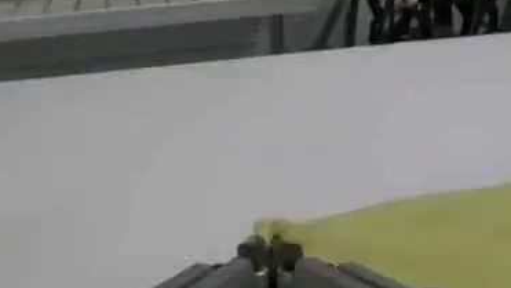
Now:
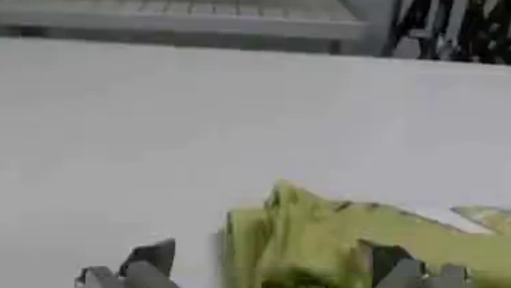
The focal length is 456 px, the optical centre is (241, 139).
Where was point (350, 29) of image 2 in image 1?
[299, 0]
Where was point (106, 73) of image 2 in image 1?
[1, 144]
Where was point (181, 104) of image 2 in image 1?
[131, 188]
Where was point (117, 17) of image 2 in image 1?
[15, 24]
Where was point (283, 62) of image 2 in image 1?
[257, 75]
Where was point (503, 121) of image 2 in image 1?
out of view
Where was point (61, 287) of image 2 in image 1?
out of view
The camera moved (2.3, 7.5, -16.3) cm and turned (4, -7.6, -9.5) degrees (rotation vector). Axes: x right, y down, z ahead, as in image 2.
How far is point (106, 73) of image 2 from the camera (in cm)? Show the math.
In image 1: (1, 144)
Lens distortion: small
Corrected for the turn = (1, 144) rotated by (-4, 7.6, 9.5) degrees = (73, 142)
Disparity in y = 142 - 73 = 69 px
Pixels from centre = 142 - 139 = 3 px
Depth = (focal length * move down - pixels from centre * move ahead) / disparity = (456 * 7.5 - 3 * (-16.3)) / 69 = (3420 - (-48.9)) / 69 = 3468.9 / 69 = 50.3 cm
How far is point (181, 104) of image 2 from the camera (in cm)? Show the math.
In image 1: (131, 188)
Lens distortion: small
Corrected for the turn = (131, 188) rotated by (-4, 7.6, 9.5) degrees = (183, 205)
Disparity in y = 205 - 104 = 101 px
Pixels from centre = 205 - 139 = 66 px
Depth = (focal length * move down - pixels from centre * move ahead) / disparity = (456 * 7.5 - 66 * (-16.3)) / 101 = (3420 - (-1075.8)) / 101 = 4495.8 / 101 = 44.5 cm
